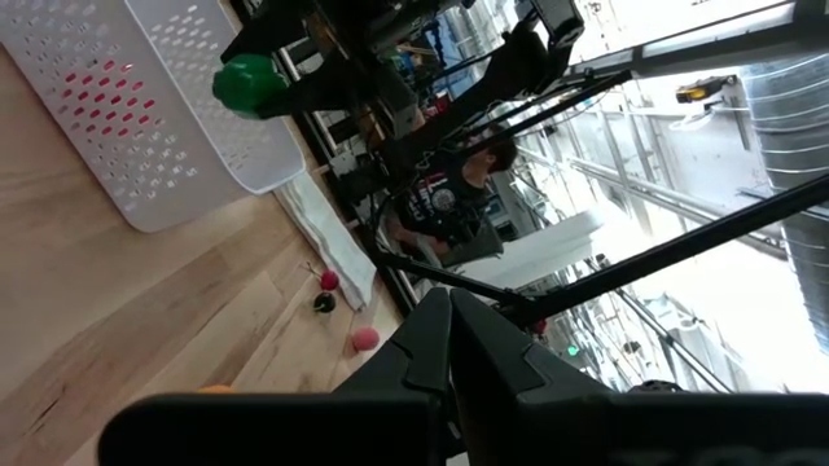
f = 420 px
remaining TCP advance to the pink ball at (367,337)? Roughly is fine.
356 millimetres

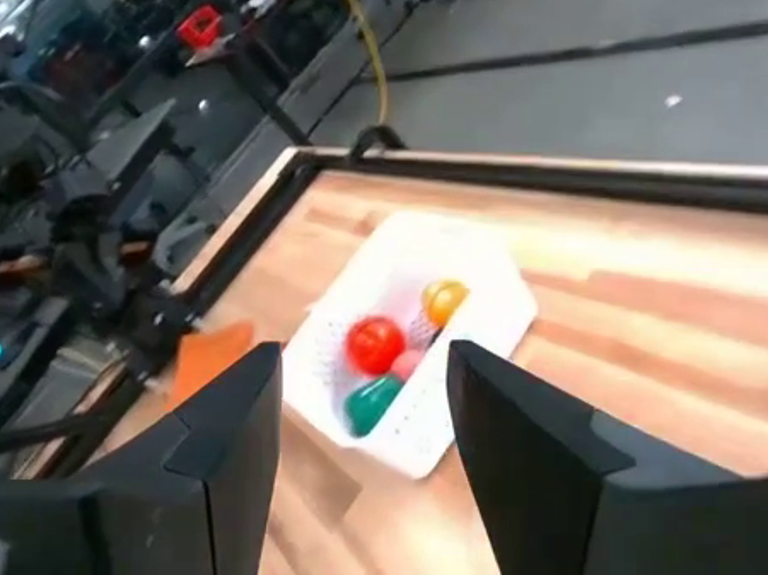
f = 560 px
remaining TCP advance to the red tomato-like ball at (374,338)? Roughly is fine.
340 millimetres

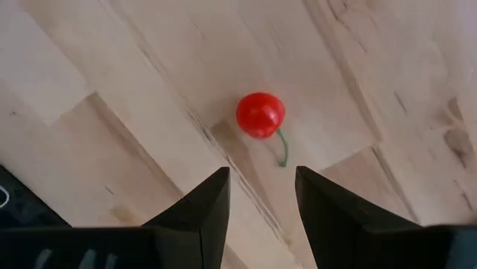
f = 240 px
remaining TCP advance to the stem at (282,163)? Roughly is fine.
45 millimetres

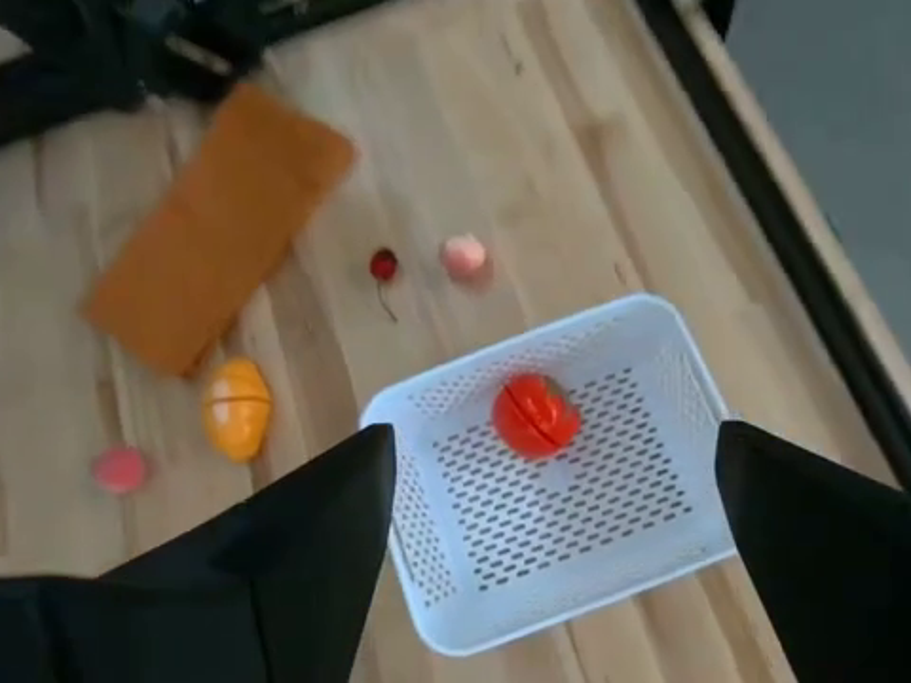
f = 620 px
remaining TCP advance to the red tomato at (538,420)? Roughly is fine.
244 millimetres

